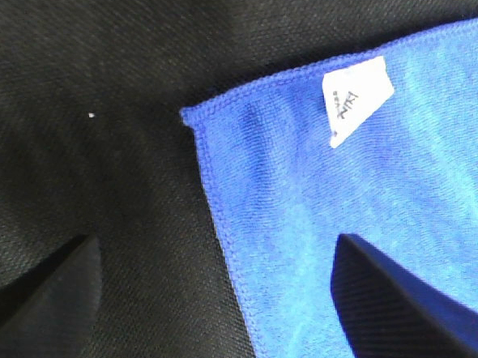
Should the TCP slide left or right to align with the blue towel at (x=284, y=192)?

right

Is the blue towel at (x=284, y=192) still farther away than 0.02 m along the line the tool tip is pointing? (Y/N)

Y

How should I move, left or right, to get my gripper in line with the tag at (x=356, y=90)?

right

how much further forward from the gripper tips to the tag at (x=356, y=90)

about 2.1 in

